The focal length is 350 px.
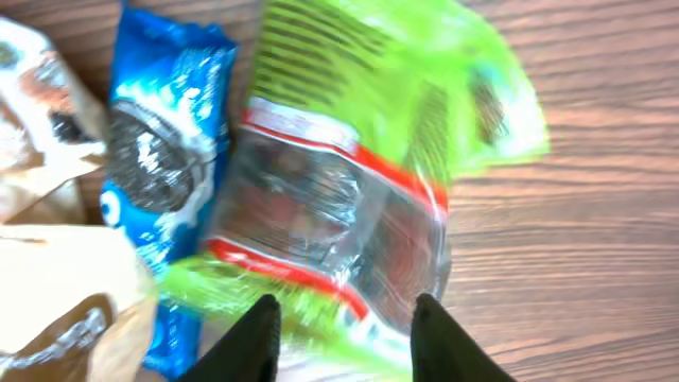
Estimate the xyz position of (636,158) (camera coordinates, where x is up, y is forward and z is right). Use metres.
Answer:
(0.019, 0.194, 0.168)

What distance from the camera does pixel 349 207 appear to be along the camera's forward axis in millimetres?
171

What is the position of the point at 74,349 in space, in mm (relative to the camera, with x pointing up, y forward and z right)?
(-77, 167, -131)

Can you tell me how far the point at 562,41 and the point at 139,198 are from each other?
211 millimetres

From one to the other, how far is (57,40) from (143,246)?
102 millimetres

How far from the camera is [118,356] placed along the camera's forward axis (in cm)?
14.6

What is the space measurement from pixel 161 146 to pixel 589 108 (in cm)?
21.1

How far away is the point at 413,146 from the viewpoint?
17.1 cm

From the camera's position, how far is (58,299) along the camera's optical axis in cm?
15.9

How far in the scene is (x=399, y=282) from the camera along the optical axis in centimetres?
19.0

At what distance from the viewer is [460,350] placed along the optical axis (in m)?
0.062

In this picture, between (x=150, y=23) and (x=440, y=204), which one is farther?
(x=440, y=204)

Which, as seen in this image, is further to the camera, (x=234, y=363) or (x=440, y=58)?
(x=440, y=58)

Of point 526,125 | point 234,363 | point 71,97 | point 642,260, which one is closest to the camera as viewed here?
point 234,363

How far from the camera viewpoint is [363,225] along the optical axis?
17.5cm

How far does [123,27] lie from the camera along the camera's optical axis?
14.4 centimetres

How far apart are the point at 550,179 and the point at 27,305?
272 millimetres
